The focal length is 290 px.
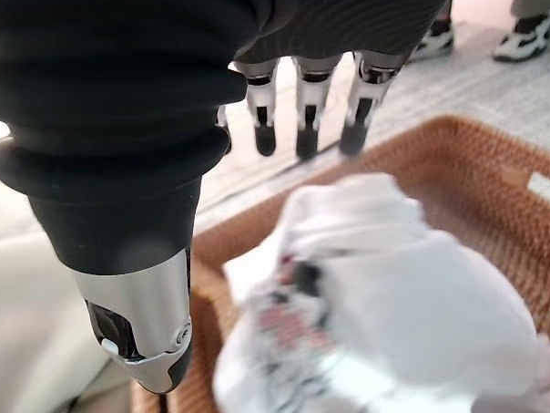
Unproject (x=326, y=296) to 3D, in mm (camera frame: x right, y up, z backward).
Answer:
(25, -44, -137)

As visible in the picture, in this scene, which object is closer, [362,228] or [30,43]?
[30,43]

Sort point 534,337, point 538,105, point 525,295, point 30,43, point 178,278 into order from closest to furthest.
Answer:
point 30,43
point 178,278
point 534,337
point 525,295
point 538,105

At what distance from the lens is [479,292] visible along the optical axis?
0.123m

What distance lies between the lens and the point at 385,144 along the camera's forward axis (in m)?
0.374

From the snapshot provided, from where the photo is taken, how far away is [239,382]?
0.482 feet

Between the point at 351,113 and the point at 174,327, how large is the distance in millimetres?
127

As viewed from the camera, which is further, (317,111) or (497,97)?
(497,97)

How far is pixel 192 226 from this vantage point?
3.01 inches

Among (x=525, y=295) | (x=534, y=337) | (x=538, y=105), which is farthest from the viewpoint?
(x=538, y=105)

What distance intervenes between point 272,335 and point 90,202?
0.115 metres

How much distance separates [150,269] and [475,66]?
1144 mm

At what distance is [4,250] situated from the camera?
0.257 metres

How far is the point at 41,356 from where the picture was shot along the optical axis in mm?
202

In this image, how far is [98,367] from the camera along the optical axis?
0.756 ft

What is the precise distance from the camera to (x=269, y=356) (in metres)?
0.141

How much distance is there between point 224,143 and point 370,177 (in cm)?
13.3

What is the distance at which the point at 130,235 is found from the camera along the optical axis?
0.062 meters

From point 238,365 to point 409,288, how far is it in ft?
0.308

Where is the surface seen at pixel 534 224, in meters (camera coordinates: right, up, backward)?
(0.261, -0.019, -0.296)

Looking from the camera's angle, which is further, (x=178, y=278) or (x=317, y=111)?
(x=317, y=111)

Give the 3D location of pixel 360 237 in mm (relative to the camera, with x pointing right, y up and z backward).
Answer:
(43, -16, -146)
